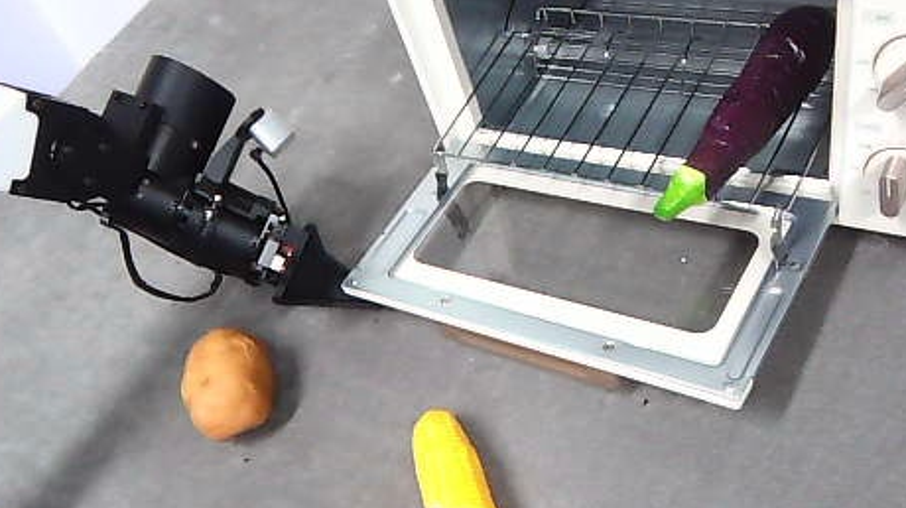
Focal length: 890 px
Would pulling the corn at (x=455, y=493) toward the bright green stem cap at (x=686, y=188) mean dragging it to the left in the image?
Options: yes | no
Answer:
no
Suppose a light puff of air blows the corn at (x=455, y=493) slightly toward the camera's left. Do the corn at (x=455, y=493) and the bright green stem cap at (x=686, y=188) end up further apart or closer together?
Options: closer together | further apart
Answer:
further apart
